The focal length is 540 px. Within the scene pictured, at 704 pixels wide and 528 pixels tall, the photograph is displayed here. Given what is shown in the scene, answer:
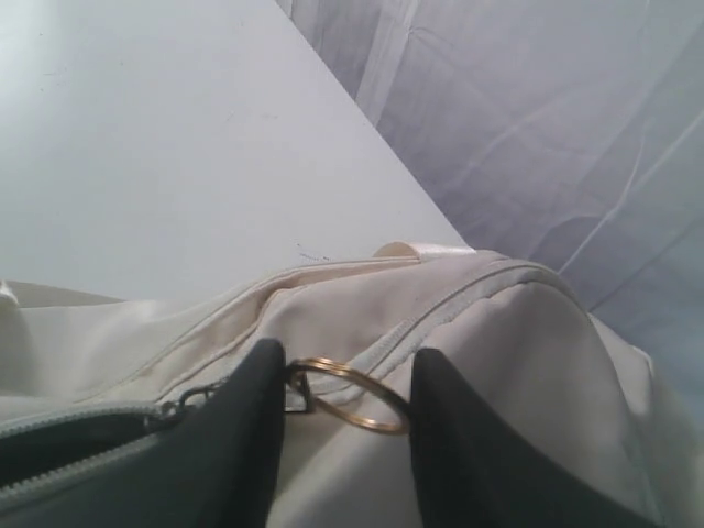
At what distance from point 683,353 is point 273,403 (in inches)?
18.76

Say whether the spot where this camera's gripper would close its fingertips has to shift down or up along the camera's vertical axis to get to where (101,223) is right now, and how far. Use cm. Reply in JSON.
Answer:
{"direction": "up", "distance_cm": 4.5}

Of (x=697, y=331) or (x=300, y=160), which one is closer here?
(x=697, y=331)

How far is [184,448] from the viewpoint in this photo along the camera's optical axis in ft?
0.240

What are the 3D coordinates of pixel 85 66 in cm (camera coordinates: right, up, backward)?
(-27.3, 17.9, -56.2)

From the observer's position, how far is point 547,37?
0.469m

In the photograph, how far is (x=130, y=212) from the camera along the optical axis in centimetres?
46.2

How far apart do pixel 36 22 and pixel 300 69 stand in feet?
0.939

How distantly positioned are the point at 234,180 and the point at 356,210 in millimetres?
121

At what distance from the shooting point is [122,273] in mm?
425

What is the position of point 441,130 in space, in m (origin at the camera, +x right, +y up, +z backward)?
(0.102, 0.123, -0.608)

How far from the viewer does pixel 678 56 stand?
39.3 centimetres

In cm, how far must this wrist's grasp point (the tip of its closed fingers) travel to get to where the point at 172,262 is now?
35.4

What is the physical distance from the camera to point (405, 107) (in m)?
0.645

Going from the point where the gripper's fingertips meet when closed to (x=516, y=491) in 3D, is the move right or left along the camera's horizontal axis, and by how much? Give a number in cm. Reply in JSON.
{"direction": "right", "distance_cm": 2.0}

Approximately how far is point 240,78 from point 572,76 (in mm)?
353

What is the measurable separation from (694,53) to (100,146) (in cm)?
48.6

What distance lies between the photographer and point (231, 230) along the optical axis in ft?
1.573

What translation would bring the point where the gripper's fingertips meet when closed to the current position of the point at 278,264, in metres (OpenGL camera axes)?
(-0.062, 0.011, -0.350)

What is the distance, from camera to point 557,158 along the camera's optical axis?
19.83 inches

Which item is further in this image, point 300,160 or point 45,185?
point 300,160

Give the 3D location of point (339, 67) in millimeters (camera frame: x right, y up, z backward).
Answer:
(-15, 233, -732)

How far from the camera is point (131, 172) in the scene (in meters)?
0.491

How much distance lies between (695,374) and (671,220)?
0.442 feet

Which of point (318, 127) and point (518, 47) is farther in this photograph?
point (318, 127)
